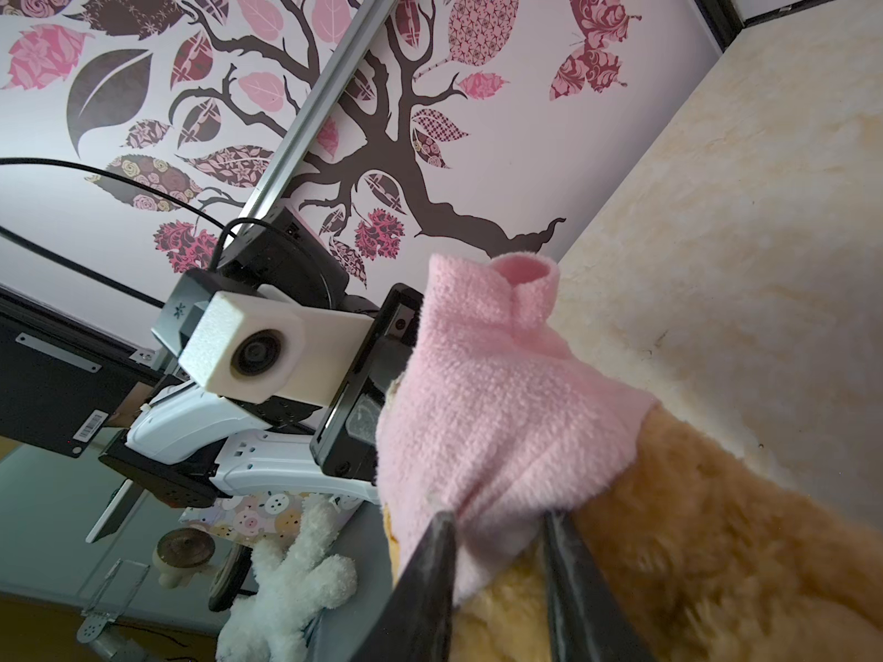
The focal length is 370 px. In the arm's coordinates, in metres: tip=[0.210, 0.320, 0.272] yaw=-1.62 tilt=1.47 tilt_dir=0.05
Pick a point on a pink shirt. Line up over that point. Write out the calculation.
Pink shirt: at (499, 401)
Going straight down, the gripper lands: below the picture
Gap right in the picture ≈ 0.016 m
Gap up in the picture ≈ 0.020 m
Picture right, in the arm's axes = (cos(yaw), sin(yaw)) = (cos(-1.62), sin(-1.62)) = (-0.049, -0.999)
Picture up, in the arm's axes = (-sin(yaw), cos(yaw)) = (0.999, -0.049)
Move = gap right × picture right + gap up × picture up = 0.016 × (-0.049, -0.999) + 0.020 × (0.999, -0.049) = (0.019, -0.017) m
Target = tip + move = (0.210, 0.320) + (0.019, -0.017) = (0.229, 0.303) m
Distance to move = √(0.019² + (-0.017)²) = 0.025 m
Already lined up (within 0.02 m)? 0.025 ≥ 0.02, so no
